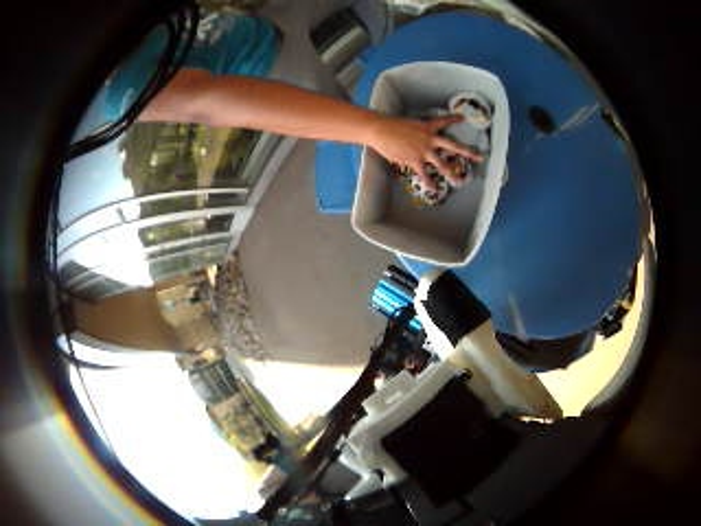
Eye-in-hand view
Camera distance of the surface at (217, 209)?
[a] 215cm
[b] 99cm
Answer:
[a] 215cm
Depth check: which is nearer the camera, the surface at (272, 156) or the surface at (285, 279)?
[a] the surface at (272, 156)
[b] the surface at (285, 279)
Answer:
[a] the surface at (272, 156)
Which of the surface at (342, 369) or the surface at (274, 268) is the shorter distance from the camera?
[a] the surface at (342, 369)
[b] the surface at (274, 268)
Answer:
[a] the surface at (342, 369)
What's the z-distance of the surface at (299, 261) from the camera?
[a] 212cm
[b] 109cm
Answer:
[a] 212cm
